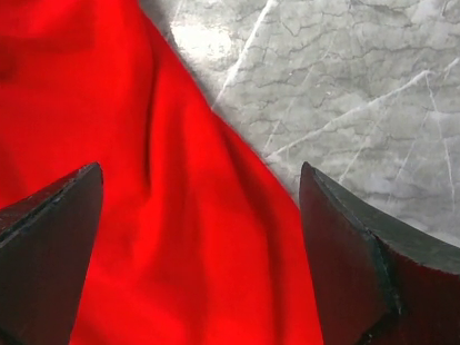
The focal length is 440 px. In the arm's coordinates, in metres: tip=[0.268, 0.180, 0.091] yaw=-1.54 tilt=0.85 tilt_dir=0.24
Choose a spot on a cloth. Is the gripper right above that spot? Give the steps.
Cloth: at (51, 79)
Spot straight below the gripper: (239, 152)
Gap right in the image ≈ -0.094 m
Gap up in the image ≈ 0.037 m
Image right, in the arm's axes = (cos(yaw), sin(yaw)) = (cos(-1.54), sin(-1.54)) = (0.031, -1.000)
Image up, in the arm's axes = (-sin(yaw), cos(yaw)) = (1.000, 0.031)
Move = gap right × image right + gap up × image up = -0.094 × (0.031, -1.000) + 0.037 × (1.000, 0.031) = (0.034, 0.095) m
New position = tip + move = (0.268, 0.180) + (0.034, 0.095) = (0.302, 0.275) m
Distance to move = √(0.034² + 0.095²) = 0.101 m
Lined up (within 0.02 m)? 0.101 ≥ 0.02, so no
